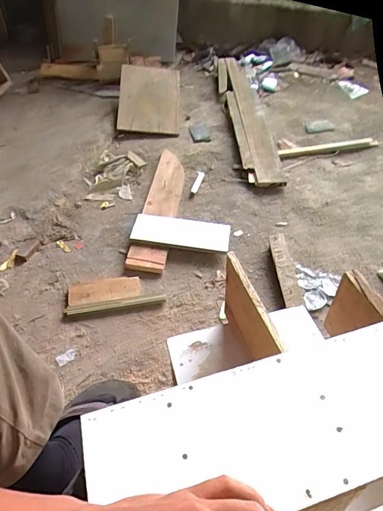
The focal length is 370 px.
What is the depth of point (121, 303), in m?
0.860
